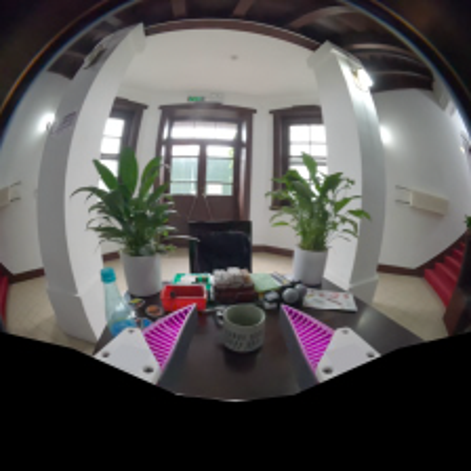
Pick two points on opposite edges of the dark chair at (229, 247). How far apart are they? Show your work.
True span ≈ 37.4 cm
Opposite edges: (190, 247), (251, 247)
Span in the image = 251 − 190 = 61 px
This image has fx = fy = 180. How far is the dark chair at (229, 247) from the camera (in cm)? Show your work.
Distance from the camera = focal length × true span ÷ span in the image = 180 × 37.4 ÷ 61 = 110.4 cm
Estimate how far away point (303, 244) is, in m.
0.76
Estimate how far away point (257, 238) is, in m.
3.56
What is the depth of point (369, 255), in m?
1.11
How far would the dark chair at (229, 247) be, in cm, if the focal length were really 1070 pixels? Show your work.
Distance from the camera = focal length × true span ÷ span in the image = 1070 × 37.4 ÷ 61 = 656.0 cm
